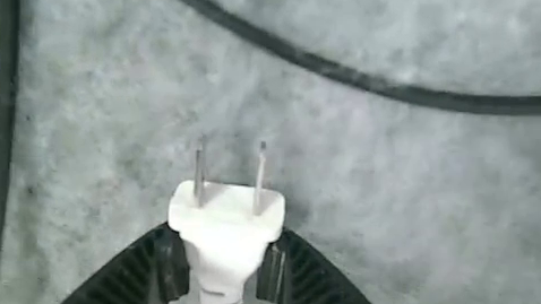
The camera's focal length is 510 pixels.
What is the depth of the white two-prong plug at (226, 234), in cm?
12.3
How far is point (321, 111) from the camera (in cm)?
11.4
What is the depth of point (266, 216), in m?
0.12
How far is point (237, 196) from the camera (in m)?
0.12
